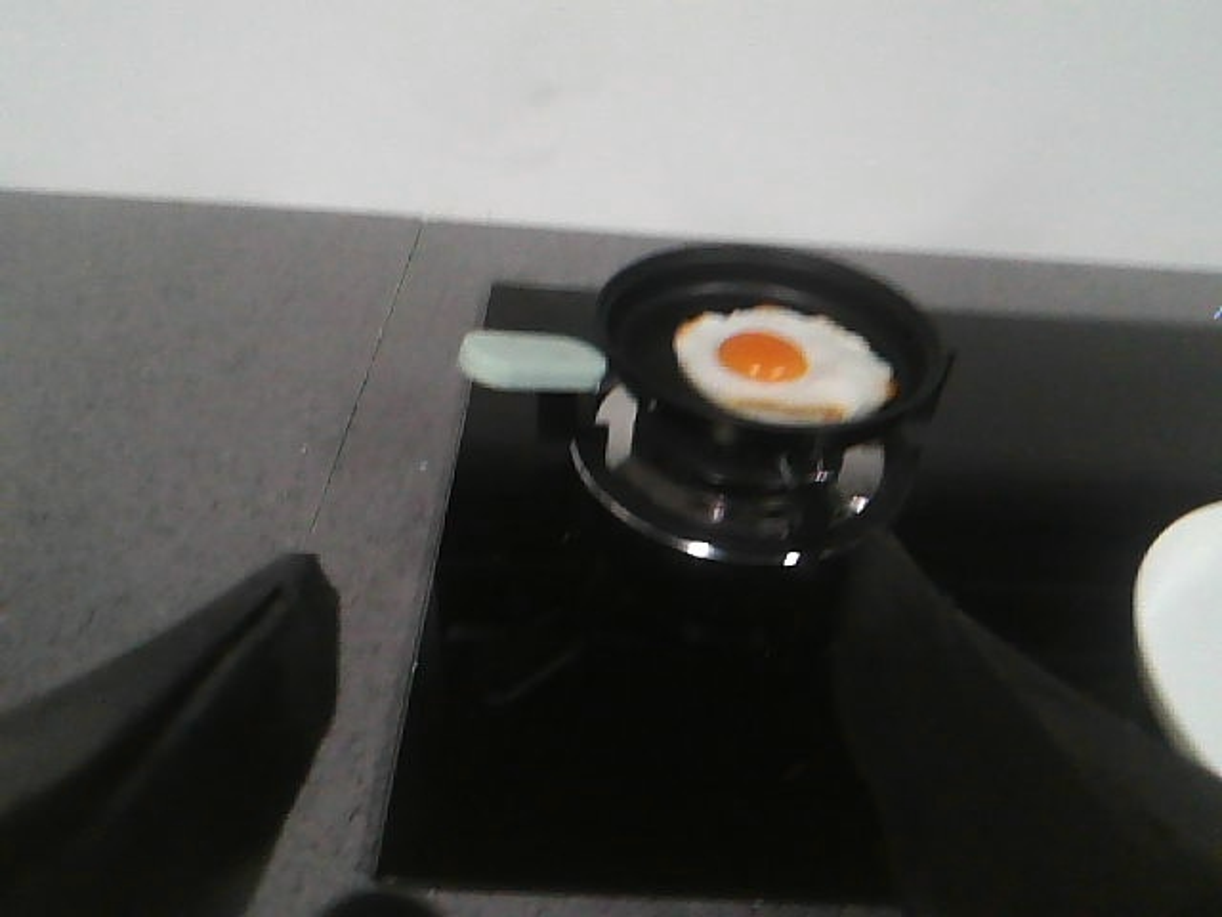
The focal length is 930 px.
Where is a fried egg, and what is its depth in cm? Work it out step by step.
Position in the image: (774, 363)
Endpoints: (674, 346), (894, 386)
Apparent size = sqrt((894 - 674)^2 + (386 - 346)^2) = 224 px
True size: about 10.4 cm
Depth = focal length * true size / apparent size = 930 * 10.4 / 224 = 43.2 cm
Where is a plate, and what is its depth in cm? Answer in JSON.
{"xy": [1177, 593], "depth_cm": 41.9}
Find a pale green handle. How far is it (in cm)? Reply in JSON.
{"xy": [510, 362], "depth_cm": 36.2}
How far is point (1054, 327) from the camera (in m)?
0.640
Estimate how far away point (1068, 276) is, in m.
0.715
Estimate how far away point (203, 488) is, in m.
0.461
